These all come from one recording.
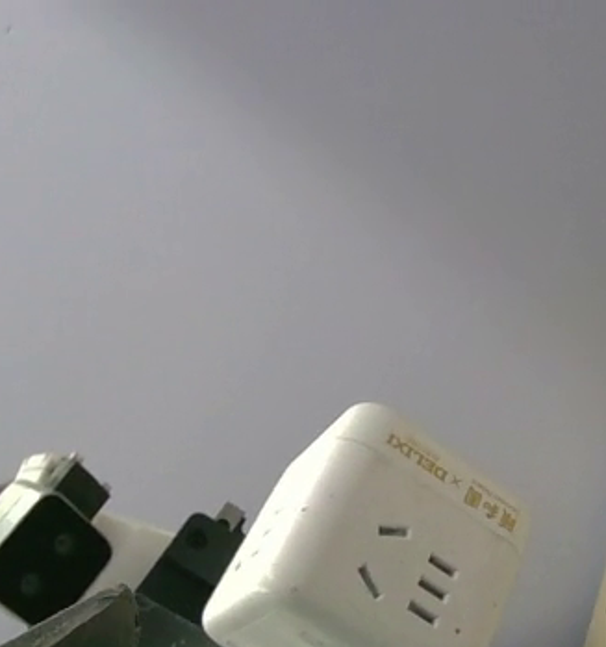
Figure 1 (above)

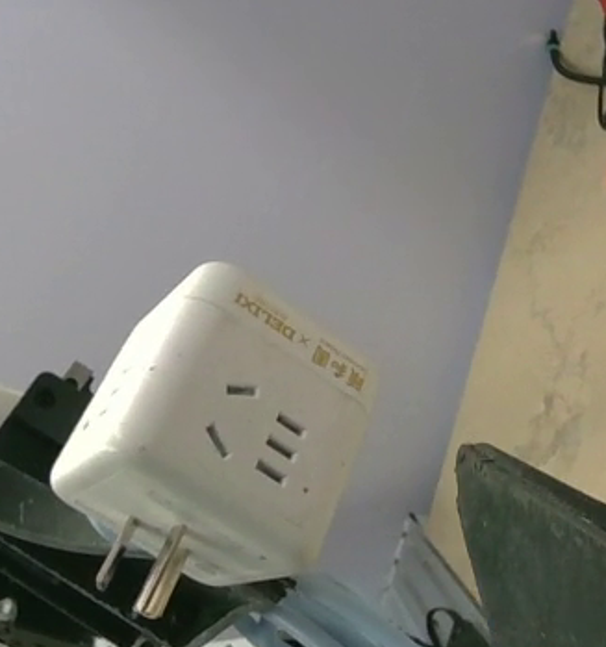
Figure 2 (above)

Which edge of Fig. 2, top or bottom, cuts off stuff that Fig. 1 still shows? top
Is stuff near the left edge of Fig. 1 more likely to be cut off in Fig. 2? yes
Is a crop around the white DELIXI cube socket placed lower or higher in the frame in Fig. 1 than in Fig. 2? lower
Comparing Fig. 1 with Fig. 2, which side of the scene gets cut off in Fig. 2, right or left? left
